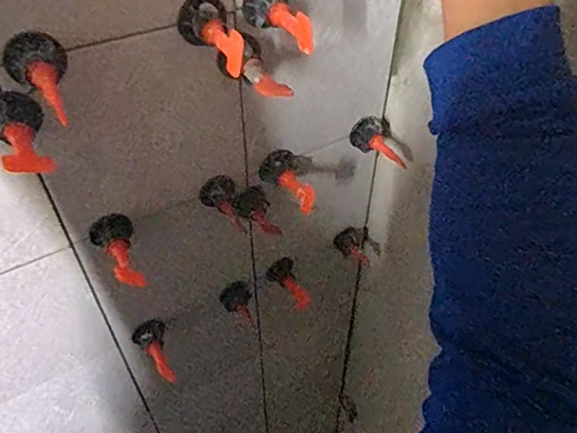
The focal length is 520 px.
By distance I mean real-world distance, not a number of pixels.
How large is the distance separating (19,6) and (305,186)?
236 mm

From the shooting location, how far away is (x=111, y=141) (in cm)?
36.4

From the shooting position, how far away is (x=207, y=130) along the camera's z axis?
40.2 cm

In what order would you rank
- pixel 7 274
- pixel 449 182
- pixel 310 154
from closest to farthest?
1. pixel 449 182
2. pixel 7 274
3. pixel 310 154

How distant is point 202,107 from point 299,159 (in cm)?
12.6

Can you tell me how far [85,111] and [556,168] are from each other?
28.4 cm

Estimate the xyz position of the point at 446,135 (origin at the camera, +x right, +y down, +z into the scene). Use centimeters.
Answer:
(9.2, -4.7, 29.9)

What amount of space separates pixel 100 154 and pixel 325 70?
189mm

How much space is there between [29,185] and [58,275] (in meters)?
0.092

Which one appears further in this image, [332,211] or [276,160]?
[332,211]

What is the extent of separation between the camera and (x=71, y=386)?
513 mm

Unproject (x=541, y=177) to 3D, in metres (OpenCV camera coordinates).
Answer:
(0.141, -0.022, 0.286)

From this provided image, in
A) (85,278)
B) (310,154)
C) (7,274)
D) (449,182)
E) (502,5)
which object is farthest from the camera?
(310,154)

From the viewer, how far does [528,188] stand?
290 mm

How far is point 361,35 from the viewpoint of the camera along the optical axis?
41.9cm

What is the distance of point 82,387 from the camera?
0.522 m

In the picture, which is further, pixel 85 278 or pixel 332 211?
pixel 332 211

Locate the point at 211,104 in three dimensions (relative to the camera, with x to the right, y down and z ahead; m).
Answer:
(-0.057, -0.083, 0.388)

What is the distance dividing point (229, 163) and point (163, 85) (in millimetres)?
96

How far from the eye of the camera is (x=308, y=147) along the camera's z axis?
0.478 meters

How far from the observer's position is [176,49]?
342 millimetres

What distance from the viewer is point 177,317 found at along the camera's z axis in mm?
529

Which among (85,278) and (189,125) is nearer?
(189,125)
